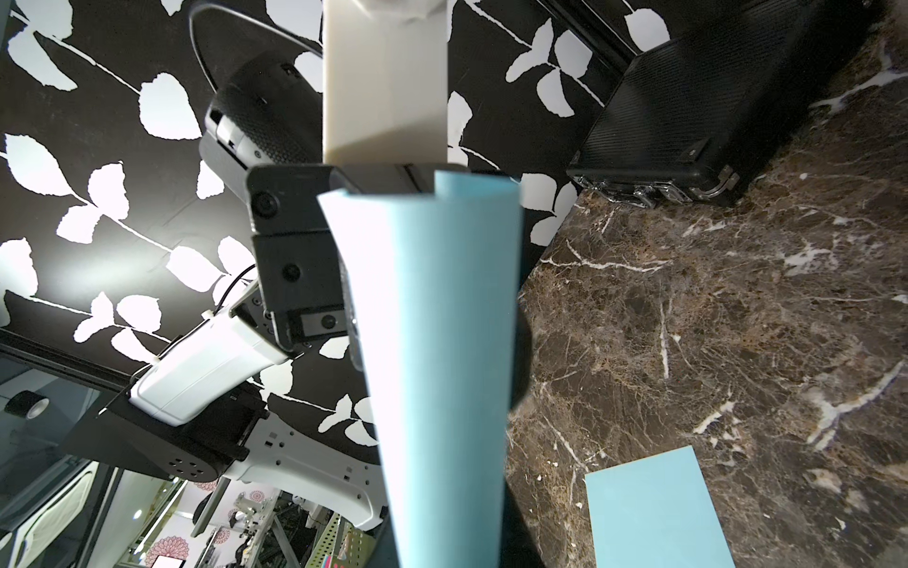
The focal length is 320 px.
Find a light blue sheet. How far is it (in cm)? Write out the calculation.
Location: (654, 519)
Edges: (593, 539), (713, 506)
Size in pixels = sqrt((713 - 593)^2 + (539 - 506)^2) = 124 px
Actual size ≈ 11.4 cm
Depth = focal length * actual size / size in pixels = 320 * 11.4 / 124 = 29.4 cm
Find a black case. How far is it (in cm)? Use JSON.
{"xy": [707, 101], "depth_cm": 34.7}
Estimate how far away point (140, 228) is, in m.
0.59
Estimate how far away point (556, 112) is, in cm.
62.3
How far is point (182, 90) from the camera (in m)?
0.54
